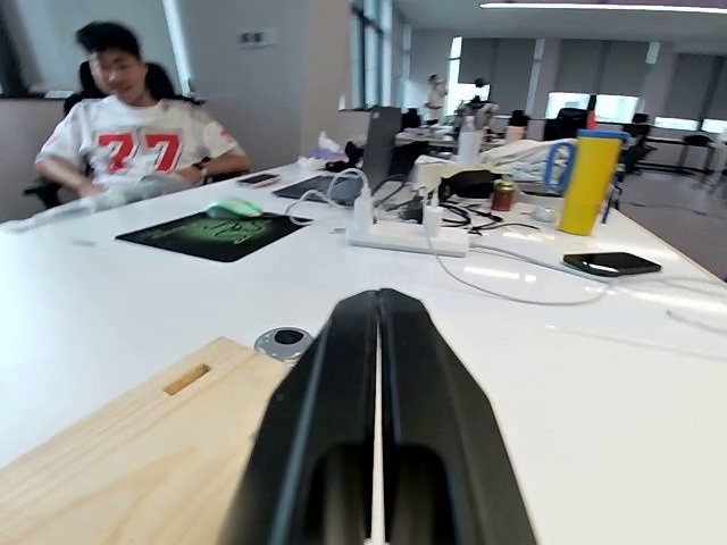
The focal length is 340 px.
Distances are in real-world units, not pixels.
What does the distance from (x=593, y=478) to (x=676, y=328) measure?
29.6 centimetres

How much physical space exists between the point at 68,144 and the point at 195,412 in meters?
1.545

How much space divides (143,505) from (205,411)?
2.47 inches

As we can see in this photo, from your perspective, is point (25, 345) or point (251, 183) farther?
point (251, 183)

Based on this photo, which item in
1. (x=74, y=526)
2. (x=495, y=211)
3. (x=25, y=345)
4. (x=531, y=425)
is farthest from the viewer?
(x=495, y=211)

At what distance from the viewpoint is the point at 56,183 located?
1.210m

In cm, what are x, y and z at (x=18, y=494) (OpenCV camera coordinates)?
(-18.4, 10.8, 17.6)

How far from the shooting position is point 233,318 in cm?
38.4

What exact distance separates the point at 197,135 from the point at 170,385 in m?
1.470

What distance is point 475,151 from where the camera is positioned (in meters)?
1.427

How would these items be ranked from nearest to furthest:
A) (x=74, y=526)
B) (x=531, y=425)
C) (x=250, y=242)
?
(x=74, y=526) < (x=531, y=425) < (x=250, y=242)

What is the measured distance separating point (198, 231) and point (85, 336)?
34.9cm

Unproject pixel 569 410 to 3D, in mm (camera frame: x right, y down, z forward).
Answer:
(165, 102, 287)

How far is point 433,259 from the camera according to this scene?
585 millimetres

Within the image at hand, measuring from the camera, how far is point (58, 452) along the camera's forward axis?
200 millimetres

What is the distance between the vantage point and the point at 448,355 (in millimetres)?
71

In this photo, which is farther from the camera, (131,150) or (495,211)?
(131,150)

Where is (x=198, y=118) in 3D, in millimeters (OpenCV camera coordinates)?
(-718, -703, 1437)

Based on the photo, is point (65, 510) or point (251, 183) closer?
point (65, 510)

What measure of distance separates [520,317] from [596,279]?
206mm

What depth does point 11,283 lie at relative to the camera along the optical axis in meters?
0.428

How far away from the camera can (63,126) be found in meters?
1.266

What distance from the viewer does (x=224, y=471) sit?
19.6 centimetres
